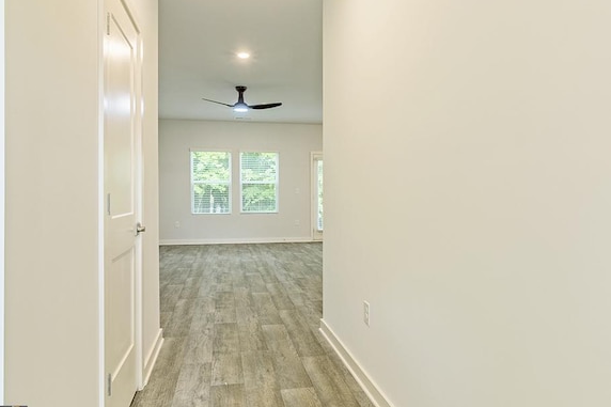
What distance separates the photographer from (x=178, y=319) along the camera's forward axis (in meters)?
3.26

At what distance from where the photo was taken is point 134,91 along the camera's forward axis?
6.66 feet

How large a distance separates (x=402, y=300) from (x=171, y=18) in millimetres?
3136

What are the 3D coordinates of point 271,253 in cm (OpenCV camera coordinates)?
(-62, 92, 683)

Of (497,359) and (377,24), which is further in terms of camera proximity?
(377,24)

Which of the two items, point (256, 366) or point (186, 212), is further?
point (186, 212)

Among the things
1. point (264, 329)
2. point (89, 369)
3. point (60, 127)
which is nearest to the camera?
point (60, 127)

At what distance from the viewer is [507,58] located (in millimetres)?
1055

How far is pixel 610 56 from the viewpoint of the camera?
773mm

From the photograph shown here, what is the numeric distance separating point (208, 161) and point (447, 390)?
731 cm

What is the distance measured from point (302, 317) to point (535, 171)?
2.73 m

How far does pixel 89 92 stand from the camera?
1322 mm

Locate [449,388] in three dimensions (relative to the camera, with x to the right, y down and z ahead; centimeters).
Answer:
(51, 66, 135)

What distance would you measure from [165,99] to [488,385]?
247 inches

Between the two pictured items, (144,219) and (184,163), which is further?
(184,163)

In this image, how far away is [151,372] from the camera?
227 centimetres

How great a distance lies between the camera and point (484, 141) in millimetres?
1156

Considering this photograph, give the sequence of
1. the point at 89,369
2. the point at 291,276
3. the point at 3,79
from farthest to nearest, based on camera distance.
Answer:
the point at 291,276, the point at 89,369, the point at 3,79

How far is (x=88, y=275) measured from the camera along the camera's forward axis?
1331mm

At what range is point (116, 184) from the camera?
168 centimetres

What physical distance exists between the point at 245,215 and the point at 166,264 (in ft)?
8.71

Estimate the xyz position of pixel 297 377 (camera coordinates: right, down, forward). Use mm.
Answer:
(-50, 1053, 2263)

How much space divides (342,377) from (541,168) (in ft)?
5.86
